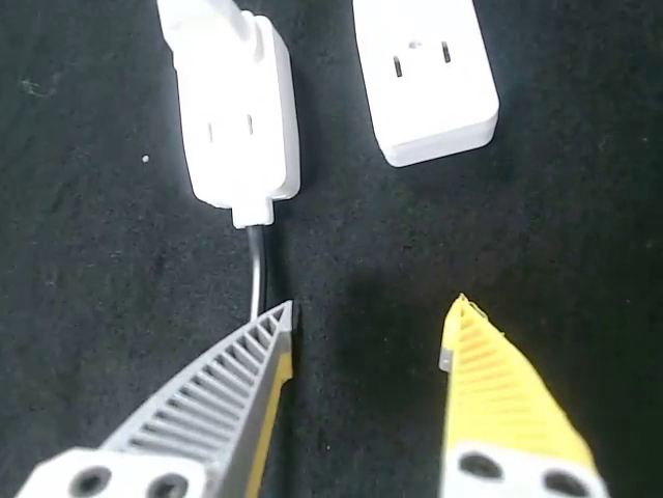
Camera distance of the worktop at pixel x=83, y=260, in m?
0.157 m
Depth estimate for the outlet socket at pixel x=426, y=79, please. [m]
0.116 m
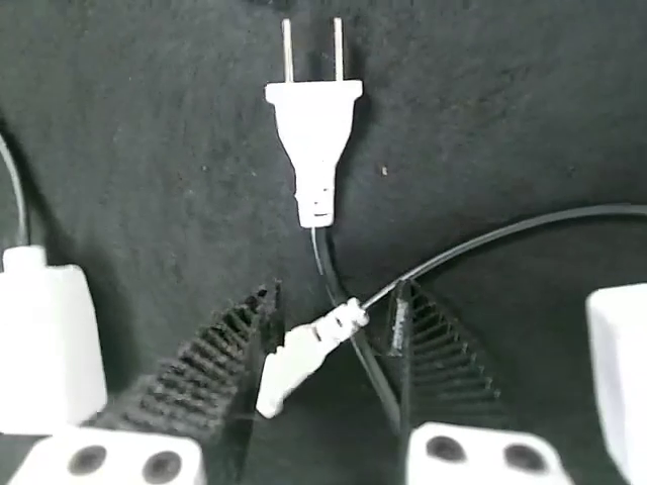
Camera distance of the plug at pixel x=314, y=132, in m?
0.123 m
Depth estimate for point x=589, y=317, please. [m]
0.123 m
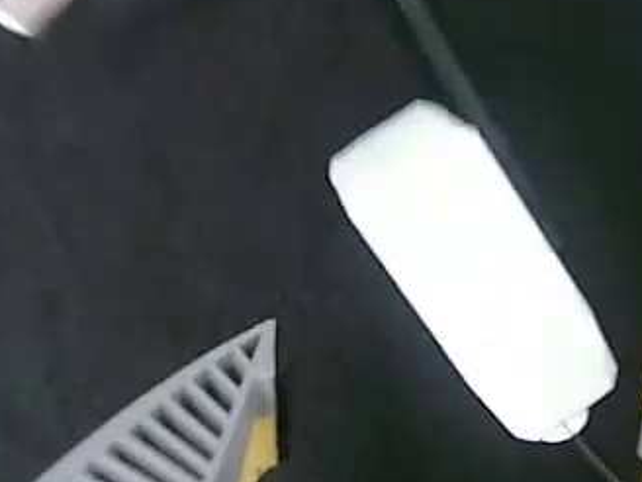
Camera distance of point x=458, y=449, in m?
0.165 m
Depth estimate for point x=159, y=106, please. [m]
0.143 m
